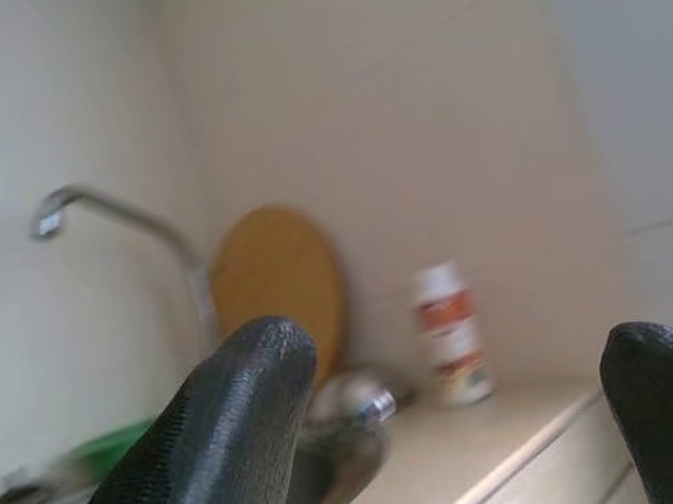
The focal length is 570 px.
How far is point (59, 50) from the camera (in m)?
0.785
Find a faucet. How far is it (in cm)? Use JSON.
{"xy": [46, 229], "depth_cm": 69.7}
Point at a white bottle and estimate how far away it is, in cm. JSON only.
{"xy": [449, 322], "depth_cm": 59.4}
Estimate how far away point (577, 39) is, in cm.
50.1
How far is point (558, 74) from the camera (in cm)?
51.7
